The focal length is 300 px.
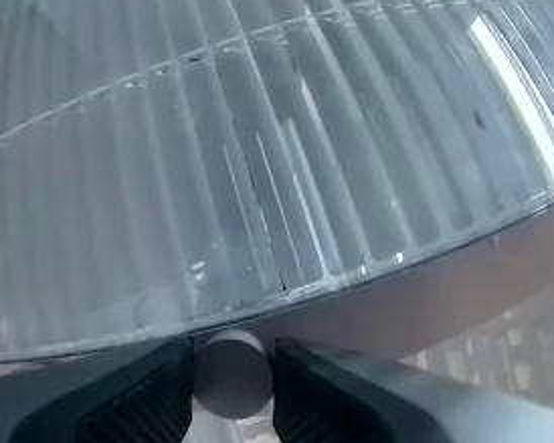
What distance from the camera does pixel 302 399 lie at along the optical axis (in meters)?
0.08

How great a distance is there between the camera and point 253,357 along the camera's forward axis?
4.48 inches

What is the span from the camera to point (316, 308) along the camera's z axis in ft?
0.39

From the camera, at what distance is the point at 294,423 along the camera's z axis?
8.9 cm

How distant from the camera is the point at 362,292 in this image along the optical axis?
0.12 meters
